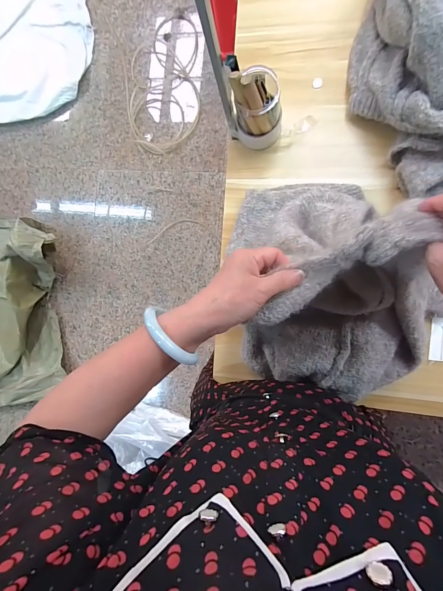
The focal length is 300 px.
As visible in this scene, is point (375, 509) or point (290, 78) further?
point (290, 78)

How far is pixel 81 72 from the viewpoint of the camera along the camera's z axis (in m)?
1.399

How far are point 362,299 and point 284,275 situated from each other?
19.1cm

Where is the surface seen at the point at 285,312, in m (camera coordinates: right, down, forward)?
(0.066, 0.017, 0.308)

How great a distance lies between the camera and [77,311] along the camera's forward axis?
1447mm

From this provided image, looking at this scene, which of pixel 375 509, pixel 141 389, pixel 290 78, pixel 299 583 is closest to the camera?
pixel 299 583

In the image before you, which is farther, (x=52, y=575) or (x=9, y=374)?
(x=9, y=374)

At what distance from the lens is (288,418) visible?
33.5 centimetres

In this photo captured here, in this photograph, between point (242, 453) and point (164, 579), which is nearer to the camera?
point (164, 579)

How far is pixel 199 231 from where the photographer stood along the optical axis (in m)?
1.330

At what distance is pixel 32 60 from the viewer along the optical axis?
143.5 centimetres

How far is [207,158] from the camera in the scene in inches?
51.84

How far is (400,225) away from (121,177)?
135.4 cm

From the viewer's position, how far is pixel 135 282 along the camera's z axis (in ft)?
4.559

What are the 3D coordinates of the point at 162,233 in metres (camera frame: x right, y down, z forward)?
(-0.269, -0.281, 1.365)

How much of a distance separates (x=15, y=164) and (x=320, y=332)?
1711 mm

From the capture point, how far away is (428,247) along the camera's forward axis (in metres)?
0.272

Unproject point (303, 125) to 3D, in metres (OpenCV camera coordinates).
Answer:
(0.147, -0.305, 0.539)

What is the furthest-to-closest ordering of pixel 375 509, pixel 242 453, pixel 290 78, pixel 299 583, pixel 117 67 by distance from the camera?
pixel 117 67, pixel 290 78, pixel 242 453, pixel 375 509, pixel 299 583

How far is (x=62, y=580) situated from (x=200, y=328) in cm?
17.9

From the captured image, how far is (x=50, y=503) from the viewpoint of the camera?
0.209 meters

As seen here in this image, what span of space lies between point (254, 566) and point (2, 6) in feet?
7.582

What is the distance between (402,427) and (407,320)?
101.4 cm
